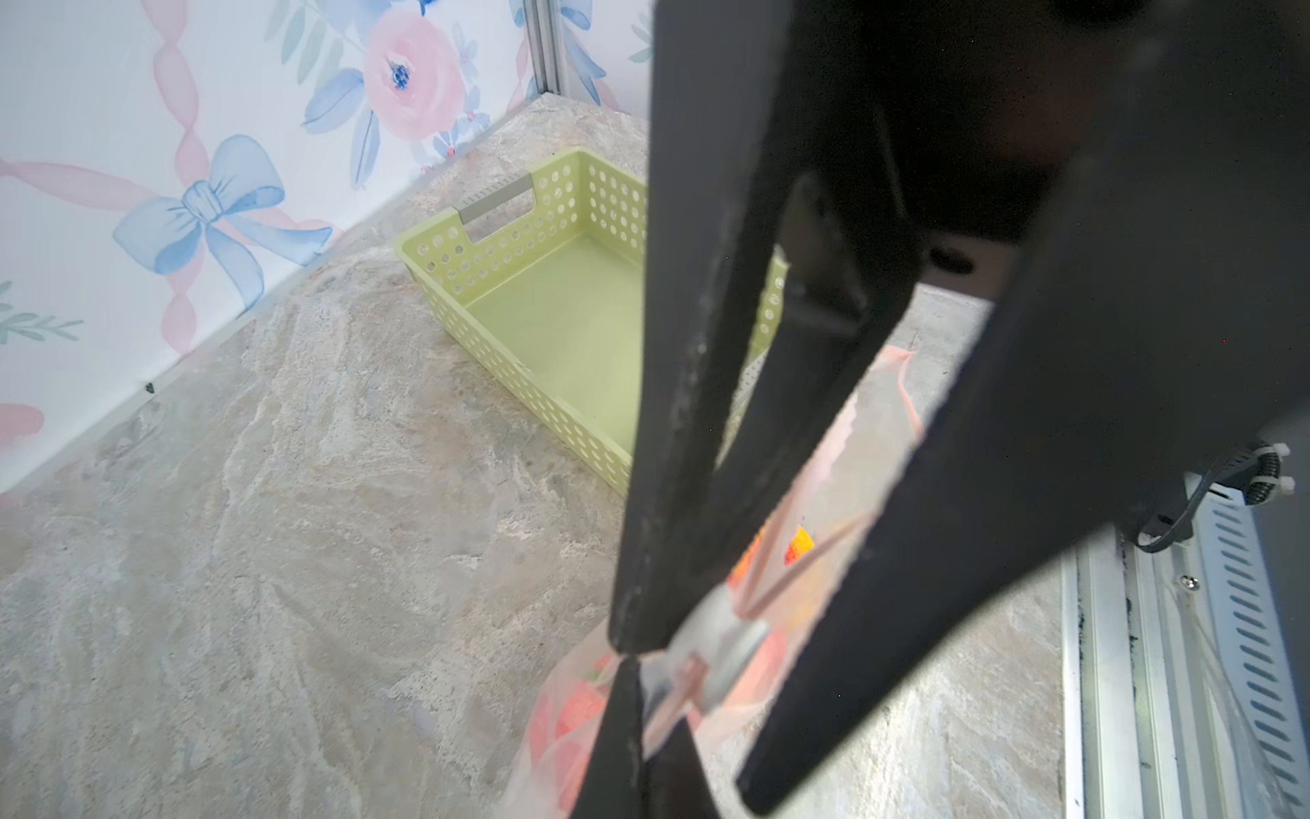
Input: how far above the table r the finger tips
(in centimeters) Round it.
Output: I'd estimate 21 cm.
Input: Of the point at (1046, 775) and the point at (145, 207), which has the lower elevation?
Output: The point at (1046, 775) is lower.
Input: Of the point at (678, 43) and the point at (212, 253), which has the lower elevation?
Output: It's the point at (212, 253).
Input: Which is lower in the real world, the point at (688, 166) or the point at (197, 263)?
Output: The point at (197, 263) is lower.
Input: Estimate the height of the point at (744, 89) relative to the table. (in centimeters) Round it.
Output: Its height is 30 cm.
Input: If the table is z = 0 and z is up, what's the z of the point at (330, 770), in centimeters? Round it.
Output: Its height is 0 cm.
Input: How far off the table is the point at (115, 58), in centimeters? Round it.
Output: Its height is 17 cm.
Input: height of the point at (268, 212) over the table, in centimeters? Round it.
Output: Its height is 4 cm.
